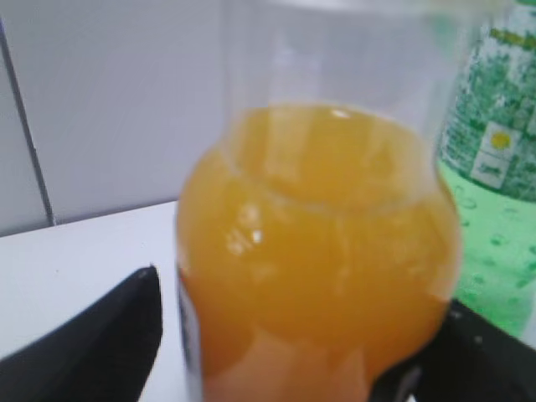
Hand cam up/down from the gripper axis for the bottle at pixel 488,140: up
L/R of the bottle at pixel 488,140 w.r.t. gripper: right
